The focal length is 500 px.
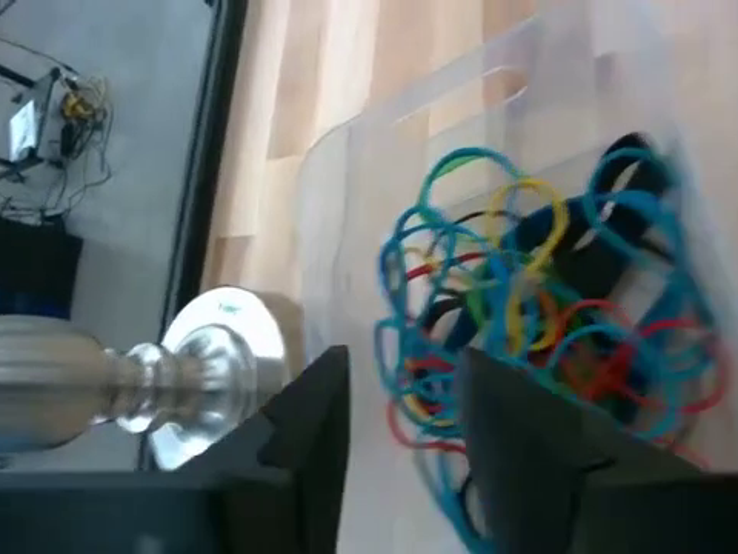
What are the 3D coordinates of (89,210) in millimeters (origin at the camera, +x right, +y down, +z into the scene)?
(-1359, -326, 2387)

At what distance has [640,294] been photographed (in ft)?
0.647

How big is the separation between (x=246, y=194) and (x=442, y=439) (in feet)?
0.796

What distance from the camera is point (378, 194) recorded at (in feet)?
0.963

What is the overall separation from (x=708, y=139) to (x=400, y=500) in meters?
0.210

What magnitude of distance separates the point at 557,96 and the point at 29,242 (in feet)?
8.427

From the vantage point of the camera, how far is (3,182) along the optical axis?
3.017 meters

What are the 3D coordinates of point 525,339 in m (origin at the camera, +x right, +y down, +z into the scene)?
(0.055, 0.022, 0.178)

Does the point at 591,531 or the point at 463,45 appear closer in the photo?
the point at 591,531

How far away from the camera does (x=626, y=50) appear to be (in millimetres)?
226

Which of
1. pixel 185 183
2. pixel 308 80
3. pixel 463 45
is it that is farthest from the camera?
pixel 185 183

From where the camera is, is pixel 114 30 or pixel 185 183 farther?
pixel 114 30

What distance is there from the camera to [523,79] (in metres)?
0.253

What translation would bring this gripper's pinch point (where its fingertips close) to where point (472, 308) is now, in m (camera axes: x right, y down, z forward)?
(0.030, -0.008, 0.075)

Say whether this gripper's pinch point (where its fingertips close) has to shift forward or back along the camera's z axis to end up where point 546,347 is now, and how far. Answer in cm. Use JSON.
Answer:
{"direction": "forward", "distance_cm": 7.0}

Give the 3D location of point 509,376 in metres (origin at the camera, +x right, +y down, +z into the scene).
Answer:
(0.025, 0.018, 0.090)

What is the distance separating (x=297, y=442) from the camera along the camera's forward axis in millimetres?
65

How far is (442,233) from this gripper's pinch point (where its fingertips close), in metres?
0.089

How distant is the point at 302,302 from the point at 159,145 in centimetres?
208.7

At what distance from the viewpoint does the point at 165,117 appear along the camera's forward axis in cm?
214.3

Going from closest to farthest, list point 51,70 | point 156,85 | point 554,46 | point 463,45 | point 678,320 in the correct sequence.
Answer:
point 678,320 → point 554,46 → point 463,45 → point 156,85 → point 51,70

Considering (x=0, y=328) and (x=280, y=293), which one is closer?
(x=0, y=328)

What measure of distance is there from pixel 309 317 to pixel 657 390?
190mm

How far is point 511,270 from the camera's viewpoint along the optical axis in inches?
7.06

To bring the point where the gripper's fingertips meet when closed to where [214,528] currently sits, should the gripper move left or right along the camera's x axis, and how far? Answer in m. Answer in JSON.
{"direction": "left", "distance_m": 0.019}

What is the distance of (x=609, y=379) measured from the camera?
0.175 meters

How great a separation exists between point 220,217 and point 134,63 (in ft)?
8.166
